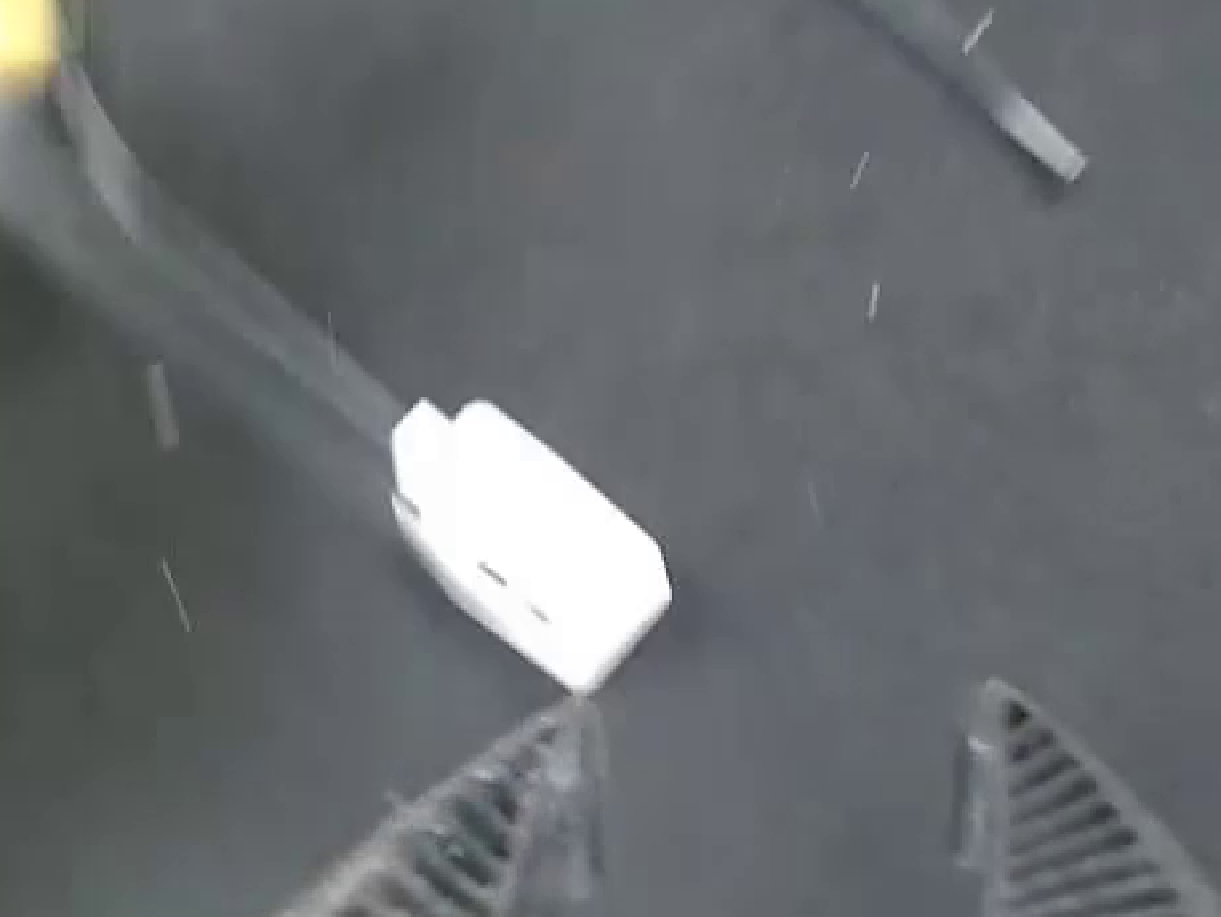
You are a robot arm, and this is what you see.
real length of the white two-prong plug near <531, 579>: 6 centimeters.
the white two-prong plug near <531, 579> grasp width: 3 centimeters.
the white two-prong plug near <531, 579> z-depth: 23 centimeters.
